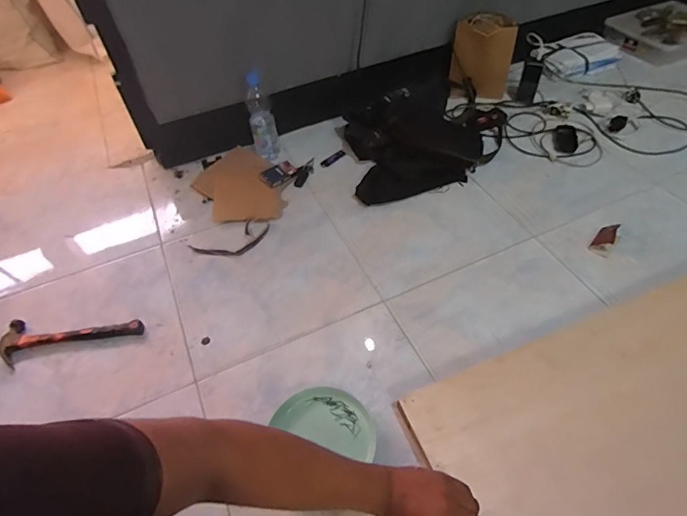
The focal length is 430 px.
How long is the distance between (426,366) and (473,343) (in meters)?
0.10

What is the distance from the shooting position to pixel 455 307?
87.2 centimetres

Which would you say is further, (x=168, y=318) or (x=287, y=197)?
(x=287, y=197)

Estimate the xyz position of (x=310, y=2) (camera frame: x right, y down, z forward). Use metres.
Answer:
(-0.083, -0.652, 1.103)

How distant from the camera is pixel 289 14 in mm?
1107

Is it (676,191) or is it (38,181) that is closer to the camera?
(676,191)

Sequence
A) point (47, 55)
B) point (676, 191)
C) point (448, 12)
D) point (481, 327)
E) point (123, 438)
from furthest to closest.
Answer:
point (47, 55) → point (448, 12) → point (676, 191) → point (481, 327) → point (123, 438)

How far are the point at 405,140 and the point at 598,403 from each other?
777 mm

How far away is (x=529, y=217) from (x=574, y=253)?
13.4 centimetres

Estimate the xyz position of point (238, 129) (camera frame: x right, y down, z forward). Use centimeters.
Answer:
(-29.7, -36.7, 123.5)

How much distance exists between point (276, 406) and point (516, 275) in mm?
559

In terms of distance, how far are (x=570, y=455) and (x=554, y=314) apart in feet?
0.94

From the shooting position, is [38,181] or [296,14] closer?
[296,14]

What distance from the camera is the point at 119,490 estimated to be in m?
0.31

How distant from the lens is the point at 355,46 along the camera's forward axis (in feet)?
3.98

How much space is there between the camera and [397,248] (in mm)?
983

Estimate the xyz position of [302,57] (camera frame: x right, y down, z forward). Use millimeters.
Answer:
(-110, -551, 1190)

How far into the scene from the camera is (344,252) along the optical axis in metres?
0.98

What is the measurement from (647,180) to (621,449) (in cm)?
75.7

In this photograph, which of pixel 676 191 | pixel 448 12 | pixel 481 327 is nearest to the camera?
pixel 481 327

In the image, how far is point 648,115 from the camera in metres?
1.26

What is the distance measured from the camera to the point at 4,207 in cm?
119.4

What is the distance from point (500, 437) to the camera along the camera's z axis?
663 mm
